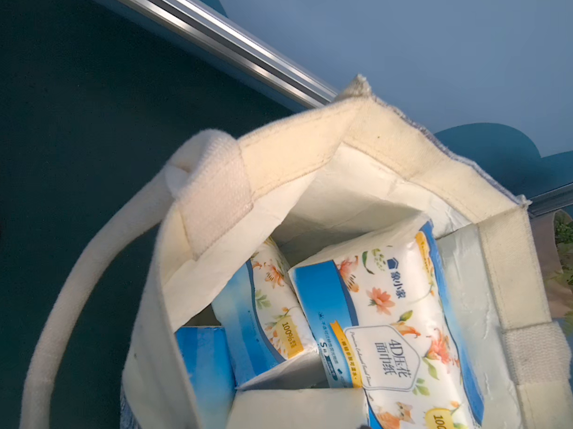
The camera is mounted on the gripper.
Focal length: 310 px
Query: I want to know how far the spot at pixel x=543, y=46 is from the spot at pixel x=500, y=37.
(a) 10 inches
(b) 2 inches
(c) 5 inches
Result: b
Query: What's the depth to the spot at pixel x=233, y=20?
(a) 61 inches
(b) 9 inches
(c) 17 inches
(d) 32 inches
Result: c
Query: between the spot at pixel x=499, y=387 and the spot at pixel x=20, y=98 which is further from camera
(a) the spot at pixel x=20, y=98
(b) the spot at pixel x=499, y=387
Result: a
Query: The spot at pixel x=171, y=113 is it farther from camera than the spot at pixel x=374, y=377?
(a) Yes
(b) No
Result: a
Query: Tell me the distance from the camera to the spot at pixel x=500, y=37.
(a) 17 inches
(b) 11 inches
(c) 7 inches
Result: a
